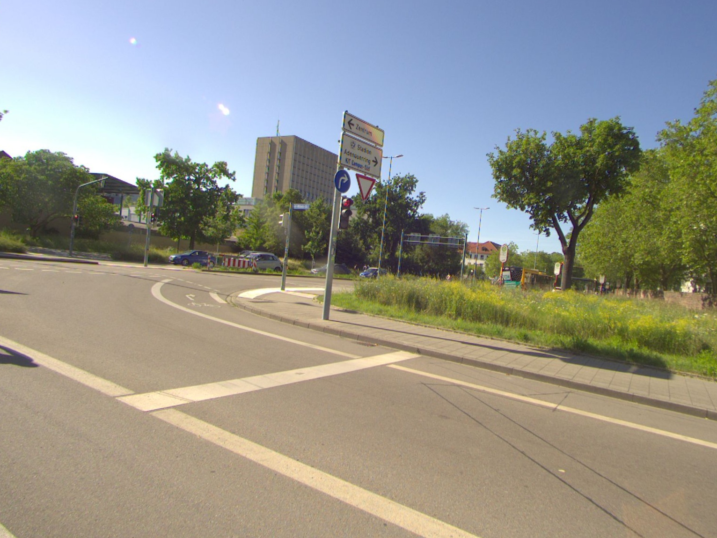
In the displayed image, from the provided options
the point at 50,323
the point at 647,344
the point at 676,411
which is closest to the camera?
the point at 676,411

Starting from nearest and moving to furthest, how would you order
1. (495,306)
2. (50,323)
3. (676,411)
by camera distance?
(676,411) < (50,323) < (495,306)

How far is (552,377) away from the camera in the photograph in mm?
8123

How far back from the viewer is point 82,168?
4365cm

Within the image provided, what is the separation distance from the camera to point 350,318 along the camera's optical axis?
13.1m

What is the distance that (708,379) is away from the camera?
9114 mm

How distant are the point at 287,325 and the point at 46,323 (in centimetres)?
498

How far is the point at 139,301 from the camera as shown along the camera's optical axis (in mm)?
12521

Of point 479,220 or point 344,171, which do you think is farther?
point 479,220

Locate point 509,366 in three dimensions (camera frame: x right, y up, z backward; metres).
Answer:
(2.90, -1.81, -8.71)

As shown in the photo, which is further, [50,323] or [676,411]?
[50,323]

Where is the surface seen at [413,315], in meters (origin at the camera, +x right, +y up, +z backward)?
(1.65, -1.33, -13.55)

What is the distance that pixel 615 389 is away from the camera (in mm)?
7666

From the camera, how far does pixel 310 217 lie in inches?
3172

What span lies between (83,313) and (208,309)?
3448 mm

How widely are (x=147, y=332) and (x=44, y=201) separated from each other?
45.9m

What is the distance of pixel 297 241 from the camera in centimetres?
6933

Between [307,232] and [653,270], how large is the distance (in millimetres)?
47235

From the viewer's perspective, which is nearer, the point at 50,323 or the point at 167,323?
the point at 50,323

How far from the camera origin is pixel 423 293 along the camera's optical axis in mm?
15080

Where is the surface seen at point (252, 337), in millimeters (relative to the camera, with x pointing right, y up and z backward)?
(-2076, -1304, -9154)

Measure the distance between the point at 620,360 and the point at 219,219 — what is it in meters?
42.0

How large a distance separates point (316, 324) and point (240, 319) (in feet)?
6.23
